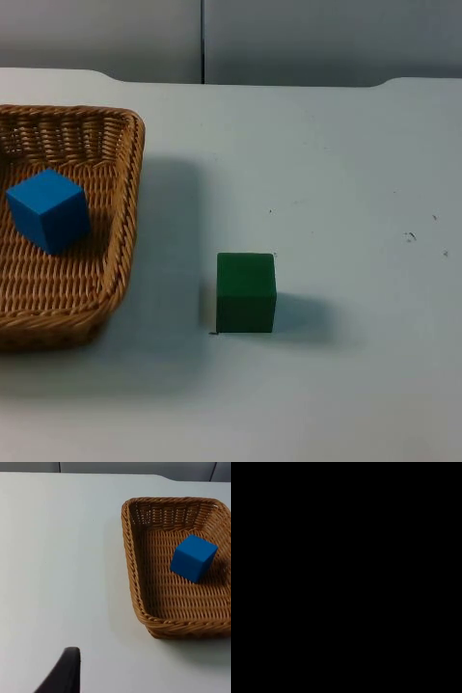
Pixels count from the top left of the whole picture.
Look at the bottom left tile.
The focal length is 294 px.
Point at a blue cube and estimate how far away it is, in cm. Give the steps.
Location: (193, 557)
Edge pixels: (183, 576), (202, 539)
Size in the image = √((202 - 183)² + (576 - 539)²) = 42 px
Real size ≈ 7.0 cm
Distance = focal length × real size / size in the image = 294 × 7.0 / 42 = 49.0 cm
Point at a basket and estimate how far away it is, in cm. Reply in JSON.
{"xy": [130, 558], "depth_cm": 47.2}
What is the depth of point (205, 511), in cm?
58.4
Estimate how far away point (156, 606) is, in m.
0.48
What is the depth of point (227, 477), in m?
0.80
